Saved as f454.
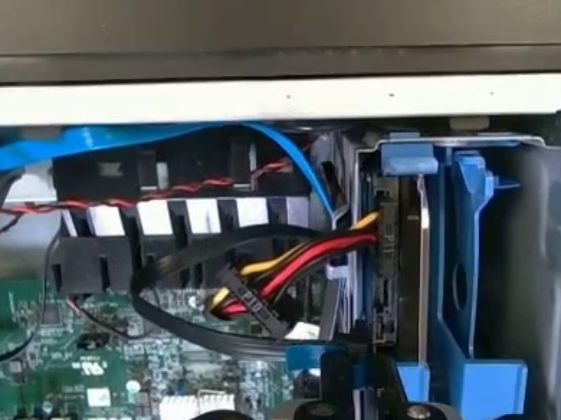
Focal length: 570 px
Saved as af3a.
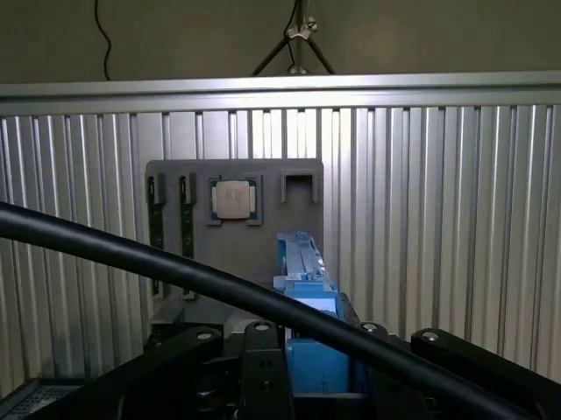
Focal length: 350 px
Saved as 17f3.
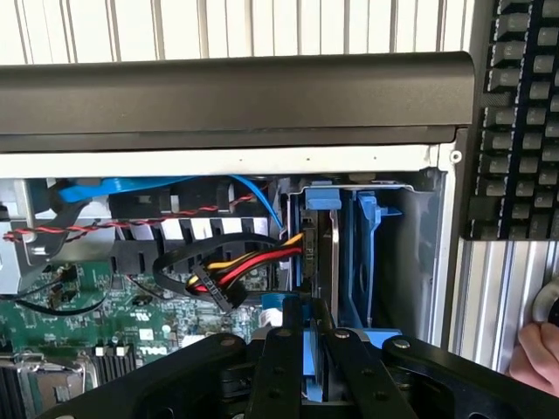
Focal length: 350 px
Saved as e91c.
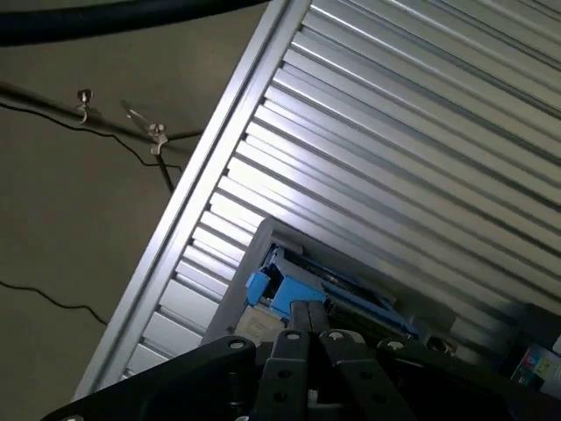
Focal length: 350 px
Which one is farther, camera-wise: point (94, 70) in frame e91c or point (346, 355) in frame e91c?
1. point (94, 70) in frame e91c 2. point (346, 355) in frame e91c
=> 1
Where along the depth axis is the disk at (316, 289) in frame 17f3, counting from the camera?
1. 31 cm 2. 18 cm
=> 2
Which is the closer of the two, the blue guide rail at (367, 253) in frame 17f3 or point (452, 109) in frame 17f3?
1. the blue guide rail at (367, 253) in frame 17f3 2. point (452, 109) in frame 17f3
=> 2
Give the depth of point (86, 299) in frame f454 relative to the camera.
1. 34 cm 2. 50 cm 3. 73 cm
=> 1
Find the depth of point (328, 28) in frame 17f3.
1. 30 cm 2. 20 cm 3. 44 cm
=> 1
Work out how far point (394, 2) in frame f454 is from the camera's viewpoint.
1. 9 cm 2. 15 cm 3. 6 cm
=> 2
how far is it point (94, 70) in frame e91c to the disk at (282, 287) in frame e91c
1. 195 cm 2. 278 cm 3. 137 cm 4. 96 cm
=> 3
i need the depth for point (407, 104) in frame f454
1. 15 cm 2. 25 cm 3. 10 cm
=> 1
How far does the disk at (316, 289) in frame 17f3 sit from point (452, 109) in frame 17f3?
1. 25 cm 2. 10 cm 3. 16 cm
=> 2
